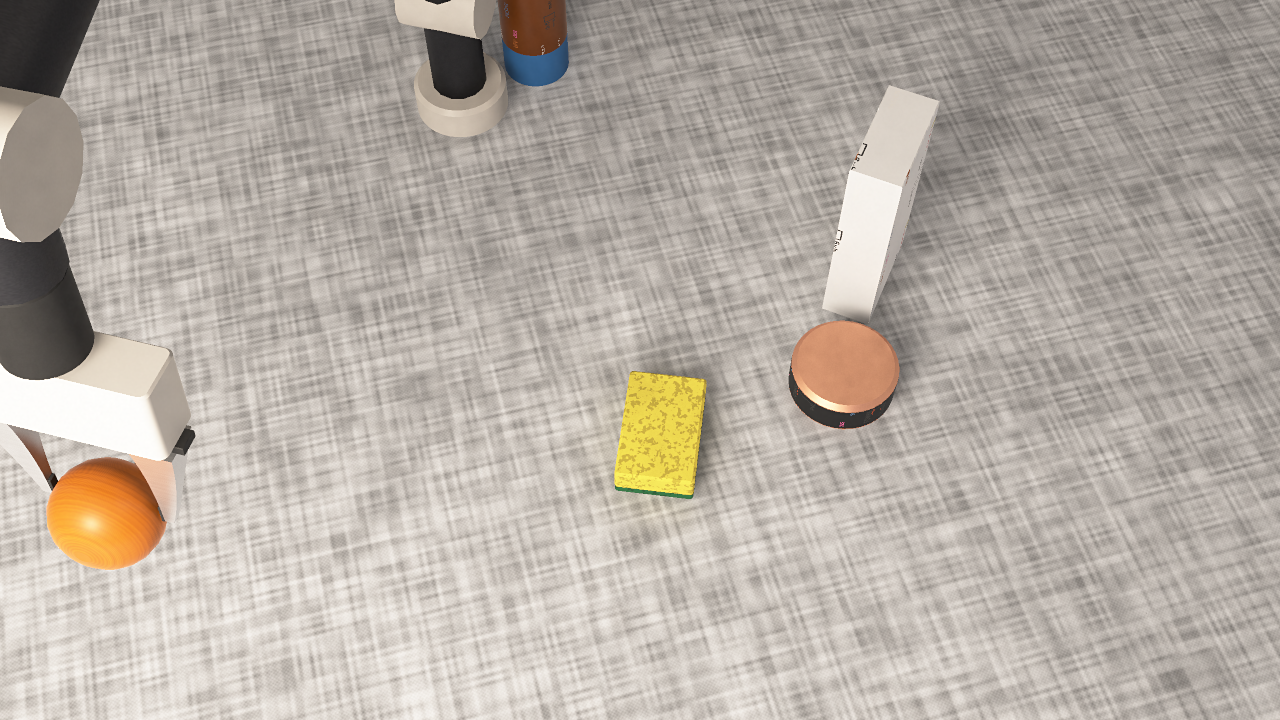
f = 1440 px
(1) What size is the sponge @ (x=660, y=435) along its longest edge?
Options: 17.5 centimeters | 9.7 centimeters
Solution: 9.7 centimeters
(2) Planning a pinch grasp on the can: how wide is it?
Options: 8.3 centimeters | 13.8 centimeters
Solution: 8.3 centimeters
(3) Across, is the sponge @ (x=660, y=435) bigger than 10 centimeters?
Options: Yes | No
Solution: No
